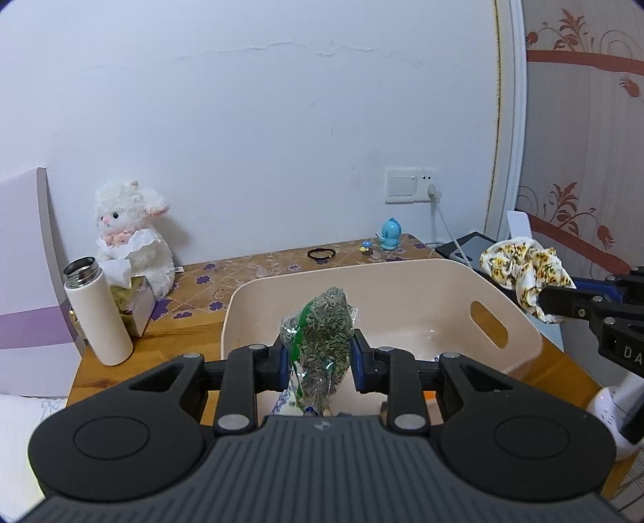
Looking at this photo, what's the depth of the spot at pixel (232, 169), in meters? 0.589
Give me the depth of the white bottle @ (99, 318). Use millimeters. 321
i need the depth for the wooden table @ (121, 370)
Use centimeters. 34.8
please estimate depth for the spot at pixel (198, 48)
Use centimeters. 44.6
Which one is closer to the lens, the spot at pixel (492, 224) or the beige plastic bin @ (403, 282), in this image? beige plastic bin @ (403, 282)
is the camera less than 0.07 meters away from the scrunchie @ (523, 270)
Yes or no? No
